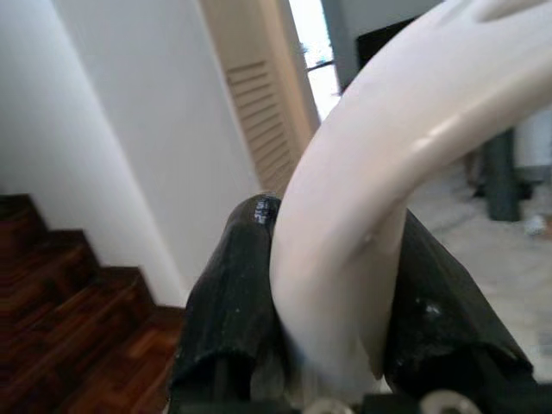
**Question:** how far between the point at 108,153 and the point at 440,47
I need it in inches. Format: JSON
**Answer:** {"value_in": 36}

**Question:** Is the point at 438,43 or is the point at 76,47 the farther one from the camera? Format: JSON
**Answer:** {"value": "point at 76,47"}

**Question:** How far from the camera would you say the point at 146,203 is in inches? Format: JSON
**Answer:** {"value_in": 35}

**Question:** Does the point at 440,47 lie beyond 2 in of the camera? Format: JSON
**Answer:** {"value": true}

